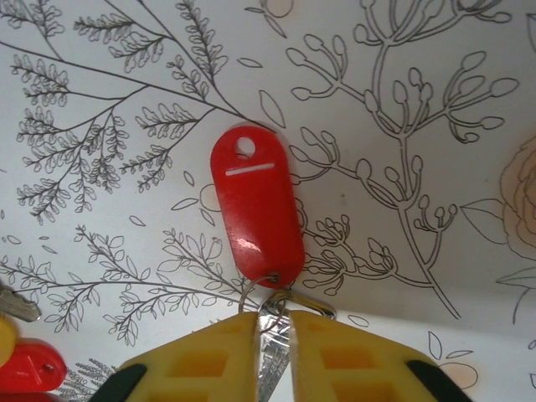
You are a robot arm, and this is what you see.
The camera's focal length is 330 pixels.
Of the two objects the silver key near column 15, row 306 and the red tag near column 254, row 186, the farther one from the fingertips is the silver key.
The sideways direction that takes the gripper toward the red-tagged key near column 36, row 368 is left.
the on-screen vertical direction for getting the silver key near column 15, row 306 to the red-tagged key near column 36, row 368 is down
